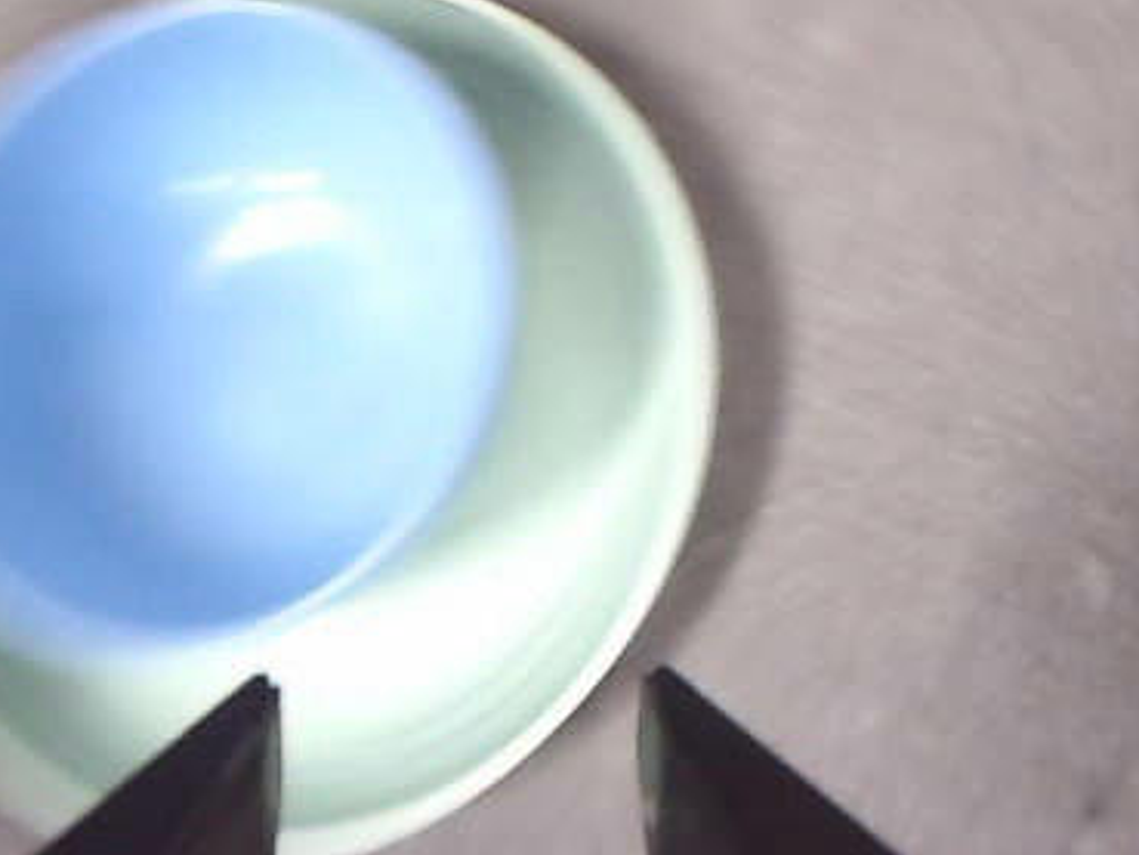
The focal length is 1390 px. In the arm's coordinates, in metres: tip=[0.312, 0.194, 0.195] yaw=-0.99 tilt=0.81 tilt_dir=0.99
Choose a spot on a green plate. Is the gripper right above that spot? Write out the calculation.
Green plate: at (612, 344)
Spot straight below the gripper: (780, 821)
Offset right in the picture ≈ -0.025 m
Offset up in the picture ≈ 0.094 m
Picture right, in the arm's axes = (cos(yaw), sin(yaw)) = (cos(-0.99), sin(-0.99)) = (0.549, -0.836)
Picture up, in the arm's axes = (-sin(yaw), cos(yaw)) = (0.836, 0.549)
Move = offset right · picture right + offset up · picture up = -0.025 · (0.549, -0.836) + 0.094 · (0.836, 0.549) = (0.065, 0.073) m
Target = tip + move = (0.312, 0.194) + (0.065, 0.073) = (0.377, 0.267) m
Length of the move = √(0.065² + 0.073²) = 0.098 m
Lined up (within 0.02 m)? 0.098 ≥ 0.02, so no
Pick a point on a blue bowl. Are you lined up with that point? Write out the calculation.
Blue bowl: at (199, 310)
Spot straight below the gripper: (780, 821)
Offset right in the picture ≈ -0.120 m
Offset up in the picture ≈ 0.112 m
Picture right, in the arm's axes = (cos(yaw), sin(yaw)) = (cos(-0.99), sin(-0.99)) = (0.549, -0.836)
Picture up, in the arm's axes = (-sin(yaw), cos(yaw)) = (0.836, 0.549)
Move = offset right · picture right + offset up · picture up = -0.120 · (0.549, -0.836) + 0.112 · (0.836, 0.549) = (0.028, 0.162) m
Target = tip + move = (0.312, 0.194) + (0.028, 0.162) = (0.340, 0.356) m
Length of the move = √(0.028² + 0.162²) = 0.164 m
Lined up (within 0.02 m)? 0.164 ≥ 0.02, so no
